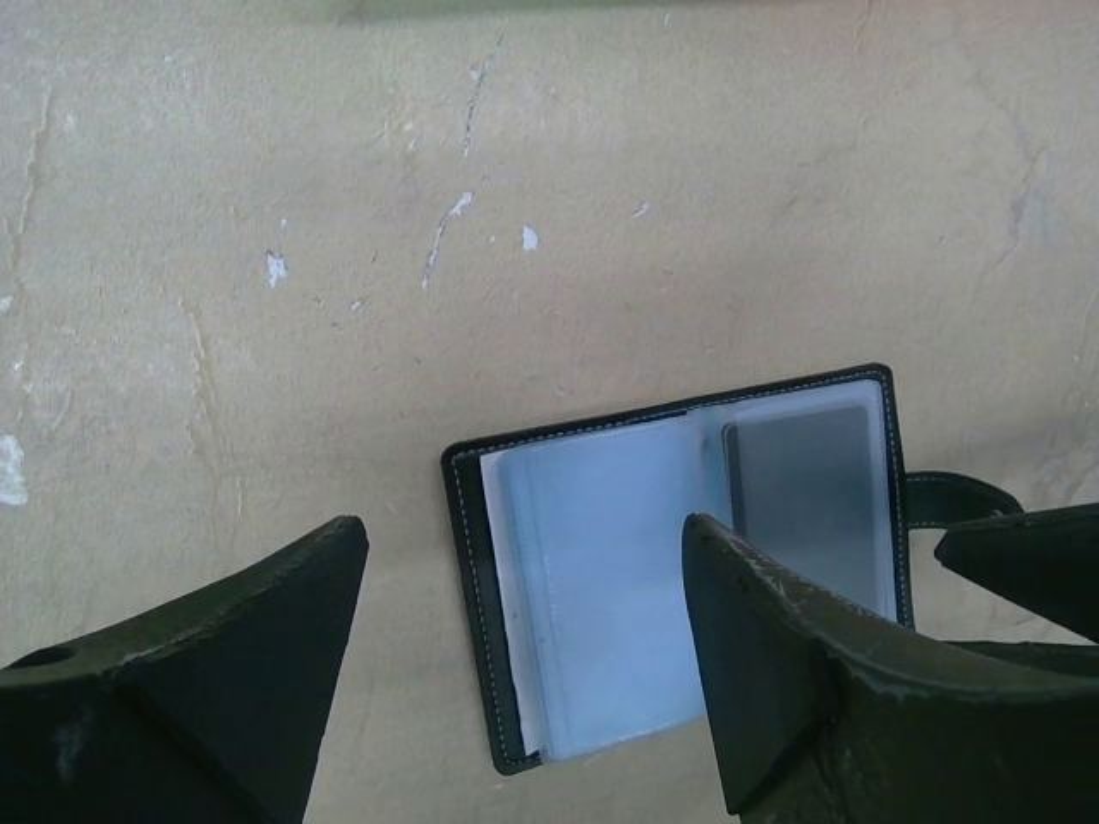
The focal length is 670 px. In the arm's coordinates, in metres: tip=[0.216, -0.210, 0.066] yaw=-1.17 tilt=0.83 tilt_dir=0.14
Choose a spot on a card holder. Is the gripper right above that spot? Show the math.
Card holder: pixel (570, 514)
Where the gripper would land: (486, 499)
Error right in the image ≈ 0.025 m
Error up in the image ≈ -0.005 m
Image right, in the arm's axes = (cos(yaw), sin(yaw)) = (cos(-1.17), sin(-1.17)) = (0.390, -0.921)
Image up, in the arm's axes = (-sin(yaw), cos(yaw)) = (0.921, 0.390)
Move = error right * image right + error up * image up = 0.025 * (0.390, -0.921) + (-0.005) * (0.921, 0.390) = (0.005, -0.025) m
New position = tip + move = (0.216, -0.210) + (0.005, -0.025) = (0.221, -0.235) m
Length of the move = sqrt(0.005^2 + (-0.025)^2) = 0.025 m
Lined up (within 0.02 m)? 0.025 >= 0.02, so no
